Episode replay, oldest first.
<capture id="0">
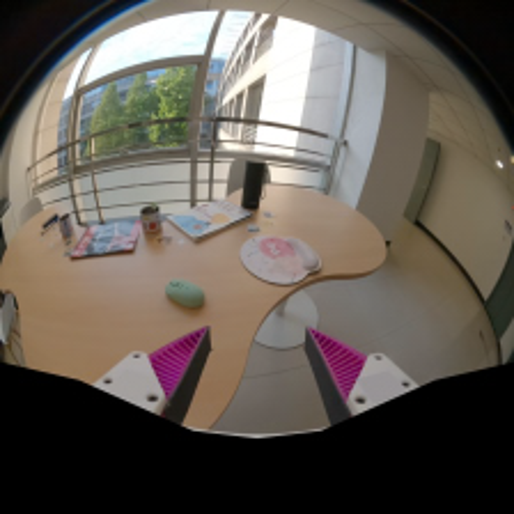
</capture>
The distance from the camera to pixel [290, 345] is 1.2 m.
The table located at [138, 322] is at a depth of 0.4 m.
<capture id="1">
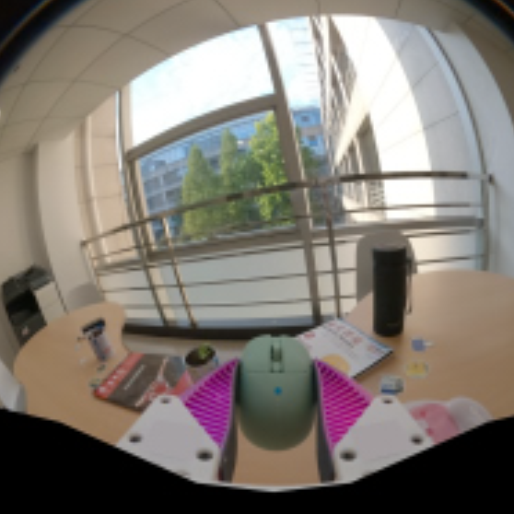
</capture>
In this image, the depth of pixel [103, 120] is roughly 2.4 m.
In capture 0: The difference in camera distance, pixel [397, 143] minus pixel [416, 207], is -1.9 m.
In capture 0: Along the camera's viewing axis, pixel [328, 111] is 1.7 m out.
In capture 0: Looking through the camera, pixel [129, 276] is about 0.5 m away.
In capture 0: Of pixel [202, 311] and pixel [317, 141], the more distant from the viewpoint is pixel [317, 141].
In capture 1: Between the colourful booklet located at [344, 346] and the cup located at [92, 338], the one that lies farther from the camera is the cup.
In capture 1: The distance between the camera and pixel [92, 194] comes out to 2.6 m.
